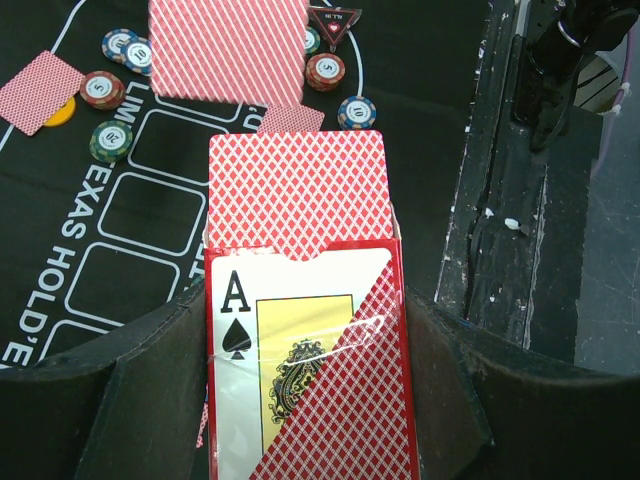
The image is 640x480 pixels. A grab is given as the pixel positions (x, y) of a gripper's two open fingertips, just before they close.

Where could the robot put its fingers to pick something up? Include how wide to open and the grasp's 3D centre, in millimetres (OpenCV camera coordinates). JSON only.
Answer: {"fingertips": [[86, 162], [141, 128]], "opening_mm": 66, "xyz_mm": [-208, -103, 409]}

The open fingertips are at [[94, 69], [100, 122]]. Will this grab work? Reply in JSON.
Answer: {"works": true}

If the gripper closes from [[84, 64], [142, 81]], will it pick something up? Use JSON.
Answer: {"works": false, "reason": "slips"}

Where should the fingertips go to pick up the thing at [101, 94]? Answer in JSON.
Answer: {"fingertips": [[77, 107], [131, 80]]}

